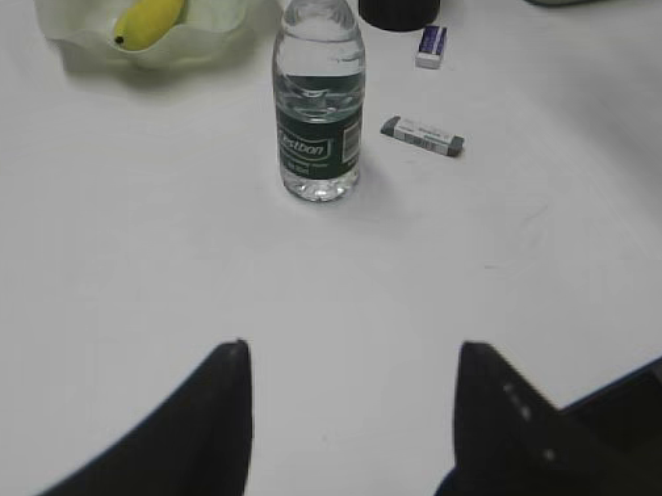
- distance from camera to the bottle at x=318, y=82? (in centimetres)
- Its depth is about 36.8cm.
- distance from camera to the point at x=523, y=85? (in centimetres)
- Its depth is about 53.5cm.
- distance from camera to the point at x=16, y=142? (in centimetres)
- Its depth is about 49.0cm.
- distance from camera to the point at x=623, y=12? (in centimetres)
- Its depth is about 60.0cm.
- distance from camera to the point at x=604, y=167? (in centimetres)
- Its depth is about 48.0cm.
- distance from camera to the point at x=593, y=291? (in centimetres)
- Its depth is about 41.4cm.
